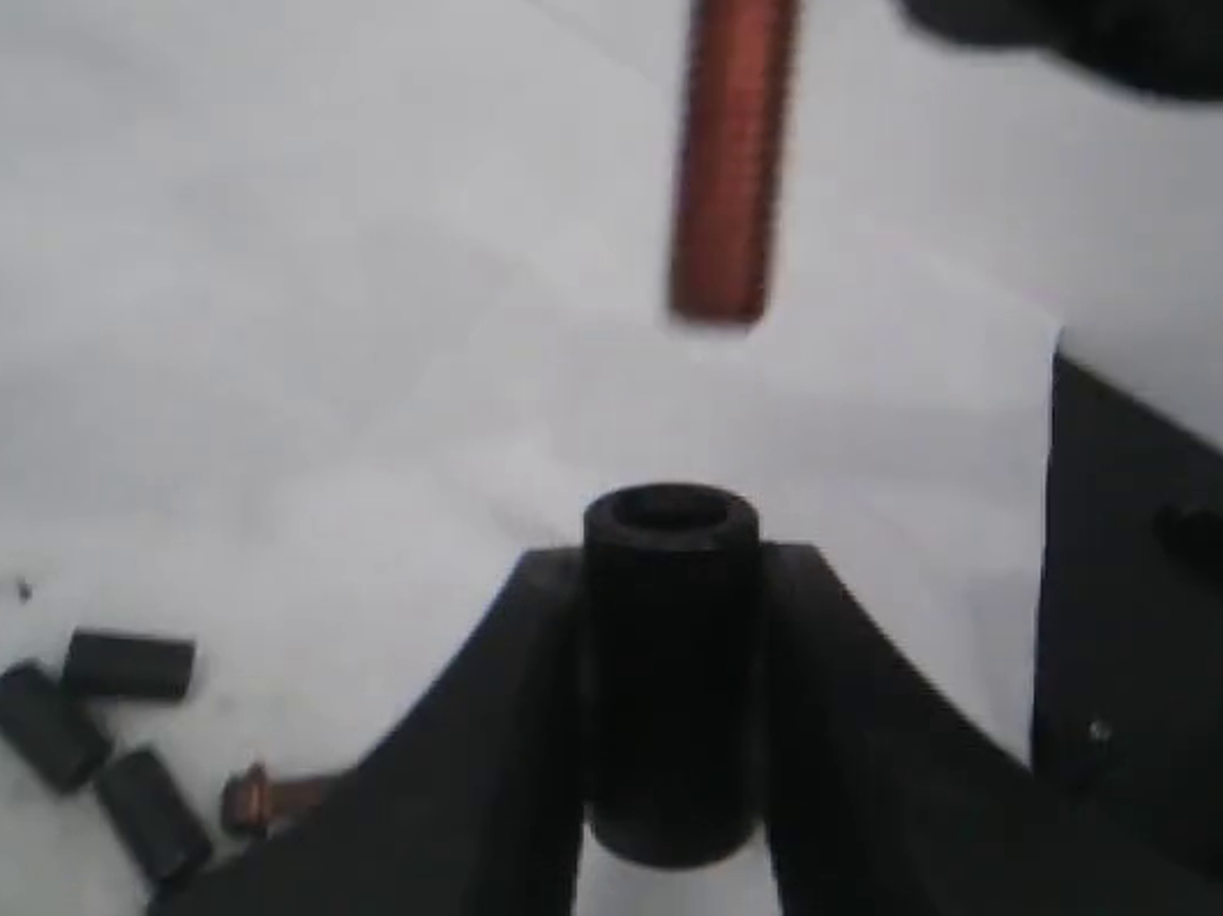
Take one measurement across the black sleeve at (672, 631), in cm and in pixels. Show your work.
Physical span ≈ 3.5 cm
Edges: (672, 483), (672, 868)
Span in the image = 868 - 483 = 385 px
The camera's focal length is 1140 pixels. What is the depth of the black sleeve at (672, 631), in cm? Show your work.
Distance from the camera = focal length · physical span / span in the image = 1140 · 3.5 / 385 = 10.4 cm
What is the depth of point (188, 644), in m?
0.34
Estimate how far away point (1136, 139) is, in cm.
62.6
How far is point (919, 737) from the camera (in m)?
0.08
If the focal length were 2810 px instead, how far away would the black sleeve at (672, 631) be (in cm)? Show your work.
Distance from the camera = focal length · physical span / span in the image = 2810 · 3.5 / 385 = 25.5 cm
